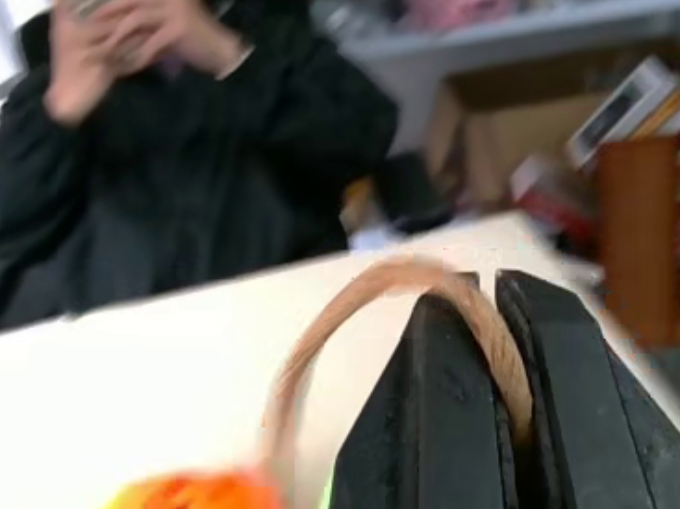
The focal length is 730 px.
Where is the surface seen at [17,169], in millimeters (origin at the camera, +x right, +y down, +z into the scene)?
(-383, -103, 913)

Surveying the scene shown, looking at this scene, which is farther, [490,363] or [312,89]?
[312,89]

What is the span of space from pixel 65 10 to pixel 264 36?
0.237 m

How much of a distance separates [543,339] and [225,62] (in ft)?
2.822

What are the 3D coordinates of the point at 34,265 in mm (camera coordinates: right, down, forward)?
(-396, 14, 995)

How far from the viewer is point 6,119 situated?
0.938 m

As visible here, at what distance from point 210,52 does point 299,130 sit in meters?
0.137

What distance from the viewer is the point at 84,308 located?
0.880 m

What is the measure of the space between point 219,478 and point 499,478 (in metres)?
0.360

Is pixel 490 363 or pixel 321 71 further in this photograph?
pixel 321 71

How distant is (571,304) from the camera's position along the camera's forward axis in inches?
3.24

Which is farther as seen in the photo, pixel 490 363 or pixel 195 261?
pixel 195 261

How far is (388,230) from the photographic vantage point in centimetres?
92.3

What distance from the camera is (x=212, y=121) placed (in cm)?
93.1

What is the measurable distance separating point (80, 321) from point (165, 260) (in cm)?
23.4

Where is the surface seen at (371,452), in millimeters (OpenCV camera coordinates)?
(3, 18, 68)

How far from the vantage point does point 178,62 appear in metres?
1.001

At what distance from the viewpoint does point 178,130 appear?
957 millimetres

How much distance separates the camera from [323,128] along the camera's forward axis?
91.7 centimetres

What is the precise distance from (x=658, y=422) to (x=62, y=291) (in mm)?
905

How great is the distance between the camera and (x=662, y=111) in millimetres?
1332
